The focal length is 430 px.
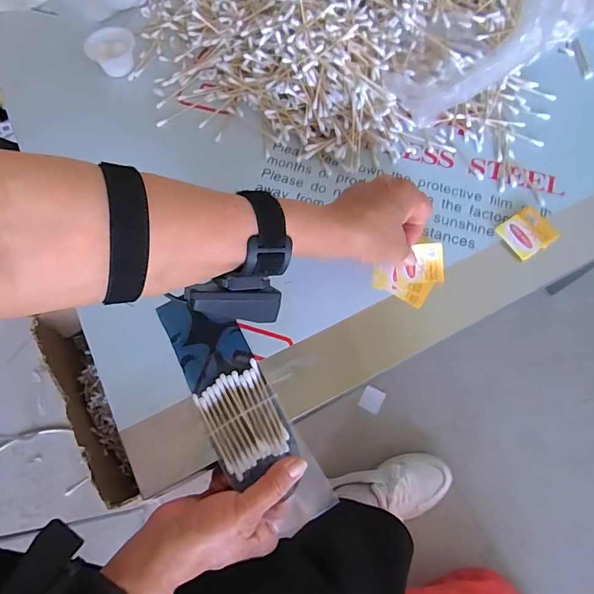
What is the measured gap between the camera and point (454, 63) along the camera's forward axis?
0.463 metres

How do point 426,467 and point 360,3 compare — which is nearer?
point 360,3

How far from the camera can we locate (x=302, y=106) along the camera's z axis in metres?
0.457

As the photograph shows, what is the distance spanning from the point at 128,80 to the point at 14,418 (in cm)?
64.5

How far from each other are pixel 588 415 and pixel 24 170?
964 millimetres

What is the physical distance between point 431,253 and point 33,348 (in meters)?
0.801

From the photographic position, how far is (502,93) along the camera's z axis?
467 millimetres

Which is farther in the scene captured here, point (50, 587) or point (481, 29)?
point (481, 29)

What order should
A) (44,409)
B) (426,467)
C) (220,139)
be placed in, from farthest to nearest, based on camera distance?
(44,409), (426,467), (220,139)

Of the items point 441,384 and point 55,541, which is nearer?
point 55,541

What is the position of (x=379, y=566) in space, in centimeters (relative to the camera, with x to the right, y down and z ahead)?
(8.3, 27.1, 43.2)

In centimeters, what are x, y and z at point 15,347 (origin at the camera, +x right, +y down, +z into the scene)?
(-55.1, 9.9, 84.0)

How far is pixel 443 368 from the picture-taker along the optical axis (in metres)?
0.838

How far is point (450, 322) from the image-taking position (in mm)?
386

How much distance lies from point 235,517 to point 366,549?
221 mm

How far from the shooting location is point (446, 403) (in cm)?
82.6

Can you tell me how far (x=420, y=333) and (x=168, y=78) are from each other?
39.2 cm

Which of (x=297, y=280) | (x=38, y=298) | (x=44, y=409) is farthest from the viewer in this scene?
(x=44, y=409)

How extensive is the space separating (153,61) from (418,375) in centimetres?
67.7

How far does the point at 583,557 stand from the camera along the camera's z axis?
28.86 inches

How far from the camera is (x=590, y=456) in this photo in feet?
2.612

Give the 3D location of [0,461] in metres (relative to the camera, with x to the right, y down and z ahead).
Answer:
(-0.526, 0.291, 0.761)

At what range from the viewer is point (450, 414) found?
819 millimetres
